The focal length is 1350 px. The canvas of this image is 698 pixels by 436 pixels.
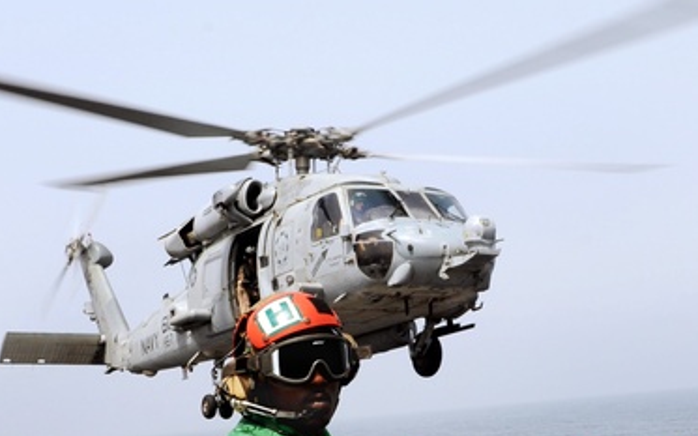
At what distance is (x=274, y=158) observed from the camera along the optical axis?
2451 centimetres

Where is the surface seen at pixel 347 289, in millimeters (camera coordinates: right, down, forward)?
(-31, 1135, 21513)

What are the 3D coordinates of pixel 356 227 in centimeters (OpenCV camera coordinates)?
(12, 15, 2155)

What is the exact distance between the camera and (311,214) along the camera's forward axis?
2229cm

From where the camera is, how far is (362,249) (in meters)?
21.2

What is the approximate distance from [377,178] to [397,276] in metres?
2.44

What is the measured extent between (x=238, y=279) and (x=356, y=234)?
3427 millimetres

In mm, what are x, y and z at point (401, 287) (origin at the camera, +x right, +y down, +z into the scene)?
(812, 1077, 21017)

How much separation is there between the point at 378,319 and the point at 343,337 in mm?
18777

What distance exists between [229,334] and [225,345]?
110 cm

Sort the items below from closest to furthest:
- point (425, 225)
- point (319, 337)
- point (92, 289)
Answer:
point (319, 337), point (425, 225), point (92, 289)

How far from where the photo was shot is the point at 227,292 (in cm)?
2396

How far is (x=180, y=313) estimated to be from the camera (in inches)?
996

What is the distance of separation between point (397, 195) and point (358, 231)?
3.65ft

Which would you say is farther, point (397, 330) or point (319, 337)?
point (397, 330)

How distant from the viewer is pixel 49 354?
105 ft

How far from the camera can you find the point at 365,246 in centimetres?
2115

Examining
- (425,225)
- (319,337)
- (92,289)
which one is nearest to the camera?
(319,337)

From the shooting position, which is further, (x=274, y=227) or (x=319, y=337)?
(x=274, y=227)

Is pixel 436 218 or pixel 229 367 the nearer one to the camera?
pixel 229 367

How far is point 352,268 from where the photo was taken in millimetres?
21329

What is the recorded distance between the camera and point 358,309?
2217 centimetres

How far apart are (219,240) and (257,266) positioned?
1.25 m
